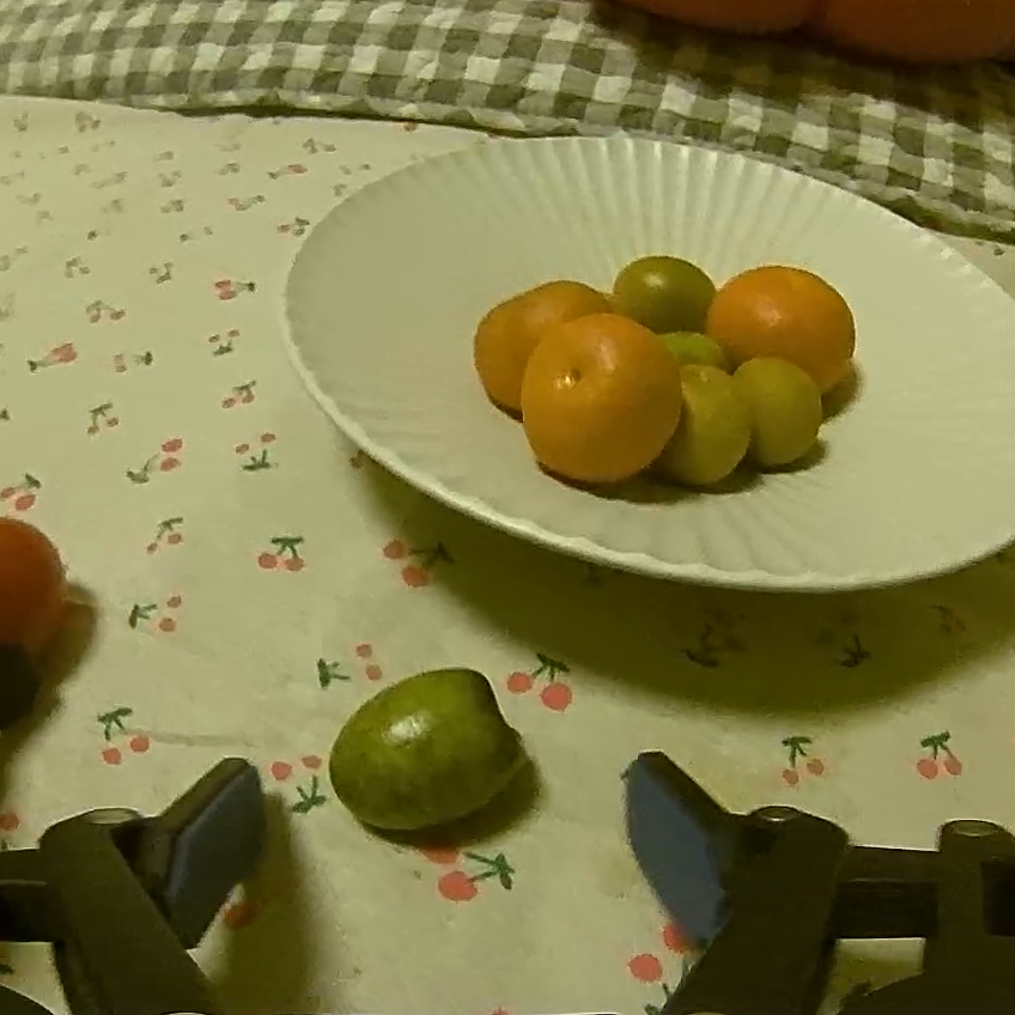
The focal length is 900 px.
the green fruit width, estimated:
3 centimetres
the white ribbed plate/the green fruit farther from lens:
the white ribbed plate
distance from the white ribbed plate @ column 423, row 271 to the green fruit @ column 425, row 749:
15 centimetres
